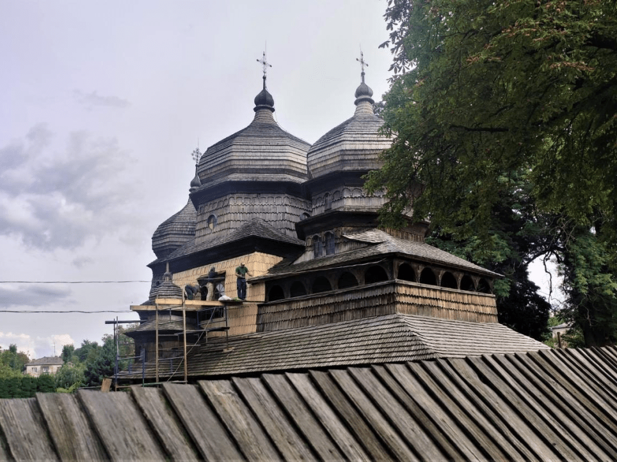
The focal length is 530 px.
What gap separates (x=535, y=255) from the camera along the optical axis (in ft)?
96.5

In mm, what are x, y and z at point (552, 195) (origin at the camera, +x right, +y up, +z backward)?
(5349, 771, -11671)

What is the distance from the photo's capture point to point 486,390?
3.47 meters

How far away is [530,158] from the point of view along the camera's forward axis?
1215cm

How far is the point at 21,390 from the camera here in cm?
3468

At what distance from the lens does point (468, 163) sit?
11906 millimetres

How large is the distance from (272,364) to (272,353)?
939 millimetres

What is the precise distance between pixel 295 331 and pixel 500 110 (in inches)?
506

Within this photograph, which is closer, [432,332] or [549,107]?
[549,107]

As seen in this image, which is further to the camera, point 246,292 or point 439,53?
point 246,292

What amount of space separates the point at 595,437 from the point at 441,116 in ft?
27.2

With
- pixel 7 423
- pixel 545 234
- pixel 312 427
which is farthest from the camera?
pixel 545 234

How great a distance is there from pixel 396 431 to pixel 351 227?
2143cm

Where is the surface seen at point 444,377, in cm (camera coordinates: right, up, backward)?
(87, -94, -339)

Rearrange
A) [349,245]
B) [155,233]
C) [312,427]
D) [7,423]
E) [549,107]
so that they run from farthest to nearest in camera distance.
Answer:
1. [155,233]
2. [349,245]
3. [549,107]
4. [312,427]
5. [7,423]

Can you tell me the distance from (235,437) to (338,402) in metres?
0.68

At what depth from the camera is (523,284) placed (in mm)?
29933

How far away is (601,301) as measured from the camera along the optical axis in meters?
26.9

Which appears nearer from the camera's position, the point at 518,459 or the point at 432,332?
the point at 518,459

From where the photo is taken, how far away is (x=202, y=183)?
31.2 metres

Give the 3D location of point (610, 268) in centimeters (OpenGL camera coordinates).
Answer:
(808, -99, -1425)

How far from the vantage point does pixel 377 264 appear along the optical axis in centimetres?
1943

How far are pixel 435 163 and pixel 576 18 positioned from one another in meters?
4.19
